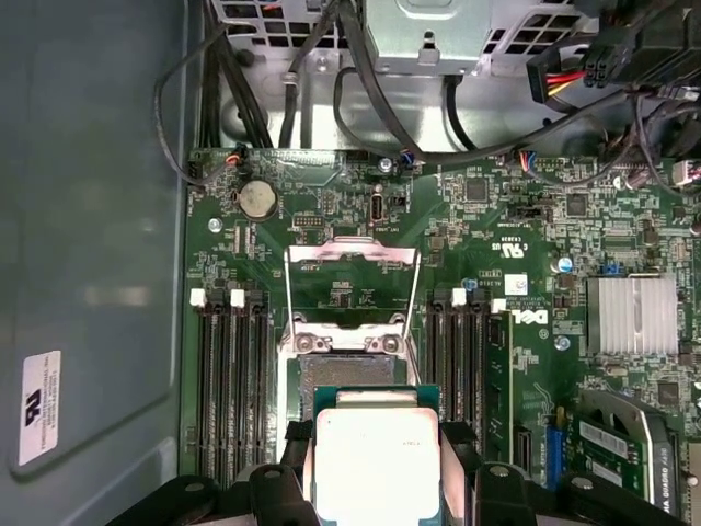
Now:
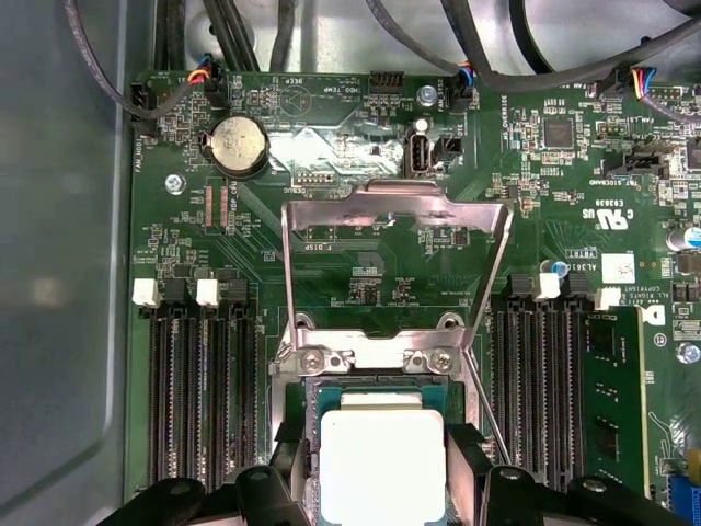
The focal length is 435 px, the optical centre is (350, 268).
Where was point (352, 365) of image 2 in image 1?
[330, 347]
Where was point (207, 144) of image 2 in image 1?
[237, 199]
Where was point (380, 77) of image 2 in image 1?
[353, 153]
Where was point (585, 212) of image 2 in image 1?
[494, 245]
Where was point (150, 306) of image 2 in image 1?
[200, 306]
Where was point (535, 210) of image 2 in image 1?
[458, 244]
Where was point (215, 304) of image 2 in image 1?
[242, 305]
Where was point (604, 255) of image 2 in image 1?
[506, 275]
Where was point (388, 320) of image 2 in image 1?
[355, 317]
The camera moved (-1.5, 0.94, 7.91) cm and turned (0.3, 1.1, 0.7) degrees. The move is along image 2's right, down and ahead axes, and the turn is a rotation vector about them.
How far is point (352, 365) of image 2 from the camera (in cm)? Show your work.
Same point in image 1: (330, 347)
Lens distortion: small
Without the rotation = (330, 347) rotated by (-0.3, -1.1, -0.7) degrees = (323, 350)
Shift in x = 323 - 352 = -29 px
Pixels from centre = 323 - 350 = -27 px
Depth = (focal length * move right - pixels from centre * move ahead) / shift = (435 * (-1.5) - (-27) * 7.91) / (-29) = (-652.5 - (-213.57)) / (-29) = -438.93 / (-29) = 15.1 cm
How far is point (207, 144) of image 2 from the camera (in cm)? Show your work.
Same point in image 1: (237, 199)
Lens distortion: small
Without the rotation = (237, 199) rotated by (-0.3, -1.1, -0.7) degrees = (227, 202)
Shift in y = 202 - 144 = 58 px
Pixels from centre = 202 - 268 = -66 px
Depth = (focal length * move down - pixels from centre * move ahead) / shift = (435 * 0.94 - (-66) * 7.91) / 58 = (408.9 - (-522.06)) / 58 = 930.96 / 58 = 16.1 cm
